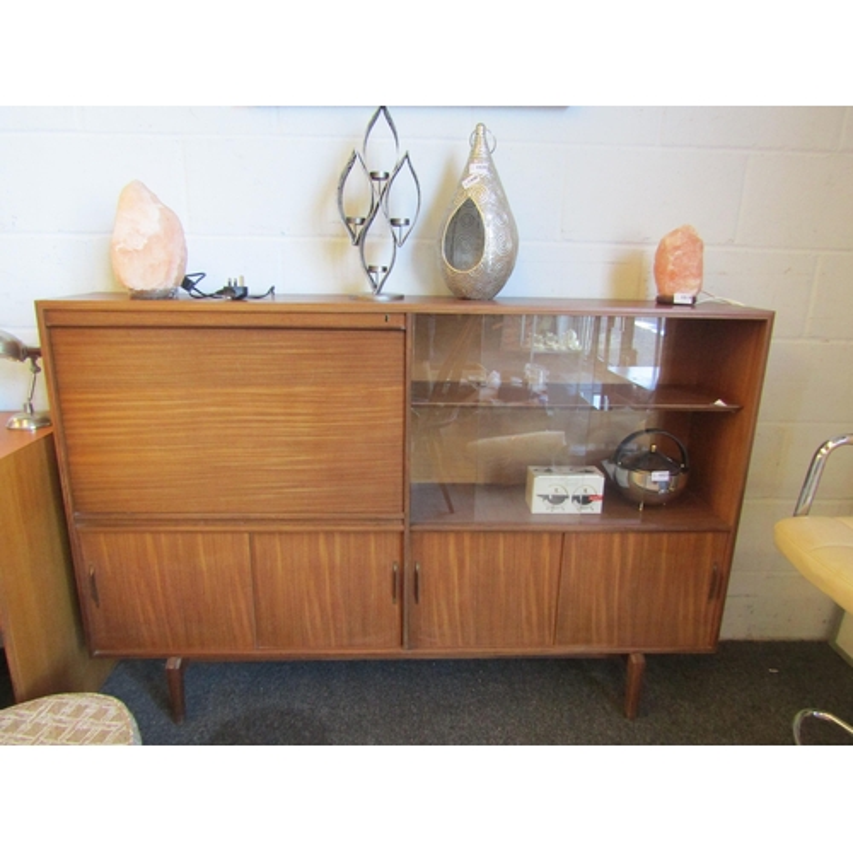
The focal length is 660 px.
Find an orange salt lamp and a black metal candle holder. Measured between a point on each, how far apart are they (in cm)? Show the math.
Orange salt lamp: at (679, 266), depth ≈ 149.6 cm
Black metal candle holder: at (379, 207), depth ≈ 159.7 cm
Difference in the image plane ≈ 70.4 cm
Depth difference = 159.7 − 149.6 = 10.1 cm
Total distance = √(difference in the image plane² + depth difference²) = √(70.4² + 10.1²) = 71.1 cm
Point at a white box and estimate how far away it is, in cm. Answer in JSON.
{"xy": [565, 490], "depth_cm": 159.1}
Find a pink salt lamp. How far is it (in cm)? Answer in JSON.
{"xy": [147, 244], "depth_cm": 139.3}
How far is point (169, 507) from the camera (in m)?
1.456
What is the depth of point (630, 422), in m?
1.667
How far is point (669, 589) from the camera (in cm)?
155.8
